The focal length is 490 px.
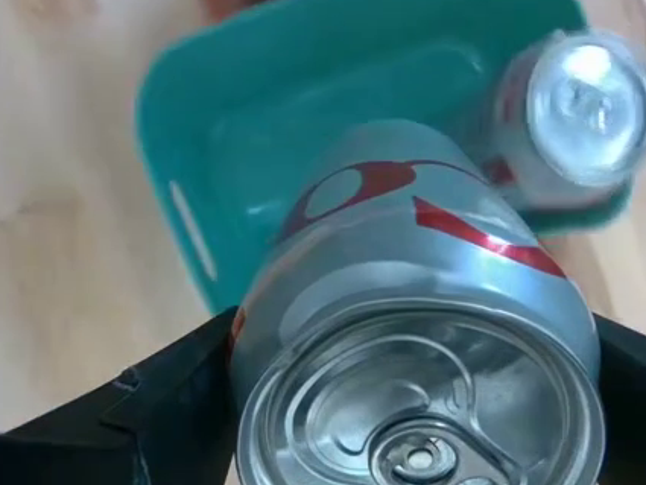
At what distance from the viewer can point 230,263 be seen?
0.274 meters

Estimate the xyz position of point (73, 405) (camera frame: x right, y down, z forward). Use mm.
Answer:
(-33, 21, 68)

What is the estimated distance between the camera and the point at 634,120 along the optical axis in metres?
0.169

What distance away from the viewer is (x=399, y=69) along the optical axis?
0.284 meters

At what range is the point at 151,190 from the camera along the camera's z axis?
28.2 centimetres

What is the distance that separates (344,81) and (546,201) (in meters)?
0.144

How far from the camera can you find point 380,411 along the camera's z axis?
0.065 metres

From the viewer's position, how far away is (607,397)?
7.8 cm

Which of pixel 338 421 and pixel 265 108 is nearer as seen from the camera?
pixel 338 421

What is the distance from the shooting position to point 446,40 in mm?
280

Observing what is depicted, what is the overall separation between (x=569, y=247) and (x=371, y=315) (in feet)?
0.897

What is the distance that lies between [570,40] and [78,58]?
249 mm

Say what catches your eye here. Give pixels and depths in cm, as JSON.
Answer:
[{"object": "silver can", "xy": [414, 359], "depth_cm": 6.3}, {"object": "teal bin", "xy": [263, 116], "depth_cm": 28.1}]

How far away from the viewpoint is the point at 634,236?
29.5 centimetres

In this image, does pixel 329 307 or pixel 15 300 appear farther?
pixel 15 300

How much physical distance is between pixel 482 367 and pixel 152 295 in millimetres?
247

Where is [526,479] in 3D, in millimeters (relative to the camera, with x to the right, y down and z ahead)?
(28, 33, 66)
